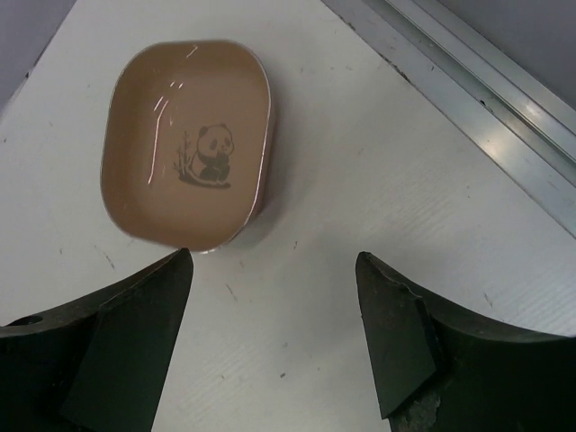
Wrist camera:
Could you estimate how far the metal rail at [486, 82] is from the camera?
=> 20.9 cm.
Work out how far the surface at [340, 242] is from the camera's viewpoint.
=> 23.2 cm.
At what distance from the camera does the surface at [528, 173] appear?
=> 19.4 cm.
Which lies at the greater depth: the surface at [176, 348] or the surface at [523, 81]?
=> The surface at [176, 348].
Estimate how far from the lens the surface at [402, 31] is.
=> 22.8 cm.
